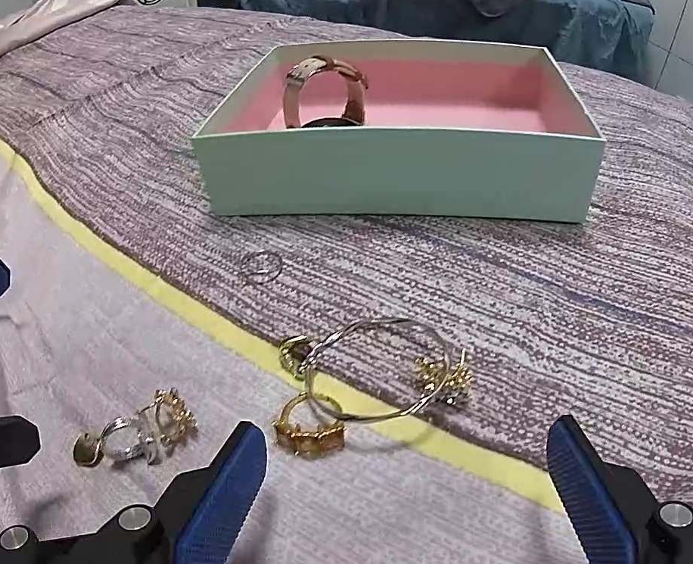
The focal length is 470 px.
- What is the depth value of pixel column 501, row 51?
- 29.0 cm
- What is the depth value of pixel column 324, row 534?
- 12.2 cm
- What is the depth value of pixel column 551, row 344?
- 16.8 cm
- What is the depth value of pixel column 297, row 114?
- 26.2 cm
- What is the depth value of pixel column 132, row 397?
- 16.4 cm
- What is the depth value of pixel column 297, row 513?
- 12.8 cm
